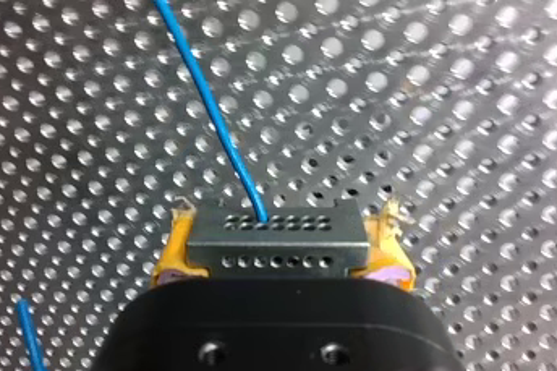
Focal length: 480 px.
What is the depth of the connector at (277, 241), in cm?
11.2
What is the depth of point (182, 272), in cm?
11.5
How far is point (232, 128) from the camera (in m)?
0.27
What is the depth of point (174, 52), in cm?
26.4
